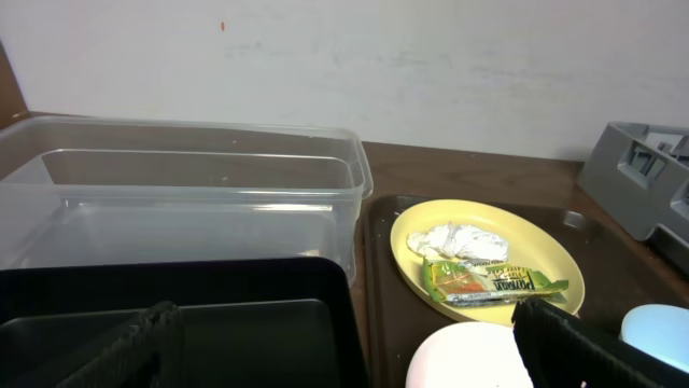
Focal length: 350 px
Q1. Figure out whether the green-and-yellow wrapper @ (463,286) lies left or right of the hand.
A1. Going by the photo, right.

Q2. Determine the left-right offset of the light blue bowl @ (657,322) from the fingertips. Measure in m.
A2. For the light blue bowl @ (657,322): 0.241 m right.

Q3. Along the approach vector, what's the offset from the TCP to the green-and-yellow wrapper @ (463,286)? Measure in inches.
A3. Roughly 6.8 in.

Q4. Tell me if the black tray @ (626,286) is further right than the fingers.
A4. yes

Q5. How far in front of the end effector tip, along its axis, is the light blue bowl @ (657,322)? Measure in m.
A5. 0.128 m forward.

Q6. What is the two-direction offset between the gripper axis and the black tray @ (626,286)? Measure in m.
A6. The sideways and vertical offset from the gripper's axis to the black tray @ (626,286) is 0.284 m right and 0.167 m down.

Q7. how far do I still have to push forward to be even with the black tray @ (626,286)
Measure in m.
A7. Around 0.206 m forward.

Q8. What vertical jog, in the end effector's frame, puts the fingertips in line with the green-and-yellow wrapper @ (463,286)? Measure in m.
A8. For the arm to point straight at the green-and-yellow wrapper @ (463,286), its up/down shift in the gripper's frame is 0.138 m down.

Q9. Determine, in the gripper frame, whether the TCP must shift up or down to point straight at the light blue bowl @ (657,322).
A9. In gripper coordinates, pointing straight at the light blue bowl @ (657,322) requires the gripper to move down.

